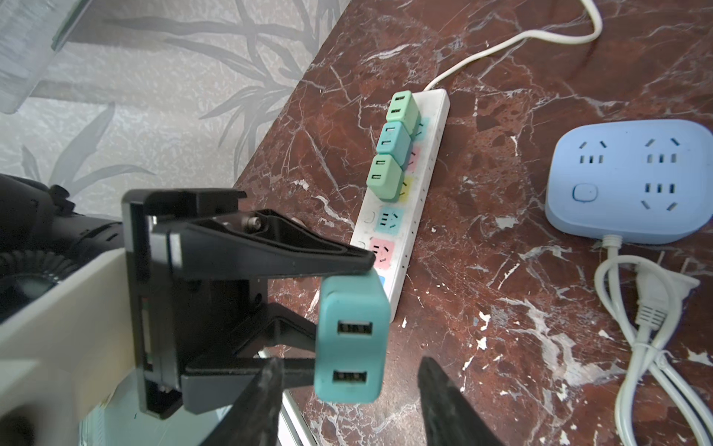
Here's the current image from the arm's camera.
If the items were listed from top to bottom as they appear in the image, would the white power strip seen at (424, 162) come after the plug seen at (353, 335)?
(a) yes
(b) no
b

Viewing this photo on a small screen that starts at the top and scrolls down, which of the white power strip seen at (424, 162) or the plug seen at (353, 335) comes into view first?
(a) the plug
(b) the white power strip
b

